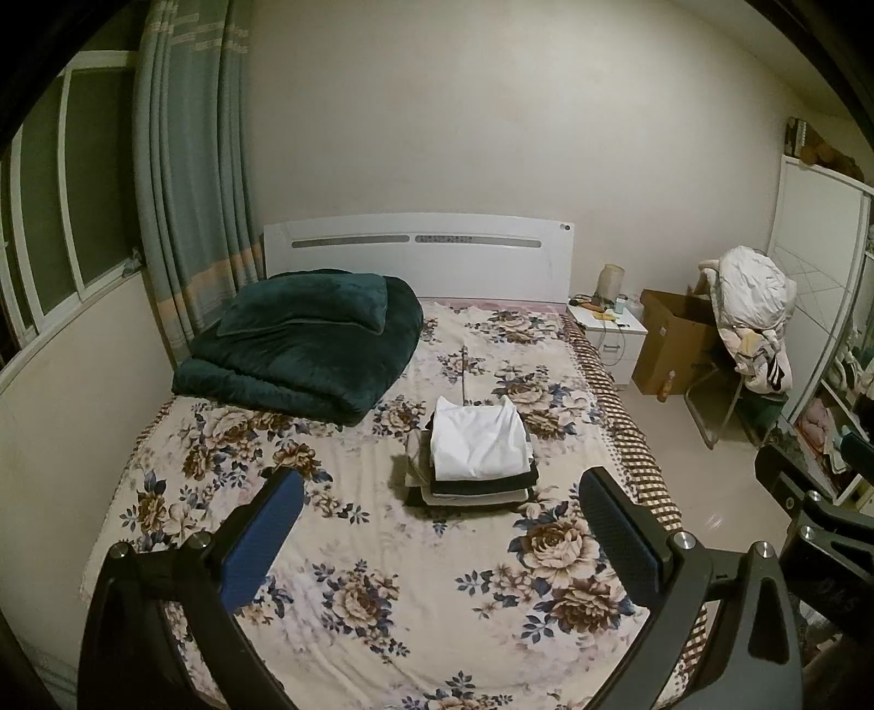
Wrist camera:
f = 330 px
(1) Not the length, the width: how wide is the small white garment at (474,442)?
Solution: 20.5 cm
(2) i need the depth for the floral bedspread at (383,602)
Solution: 56.3 cm
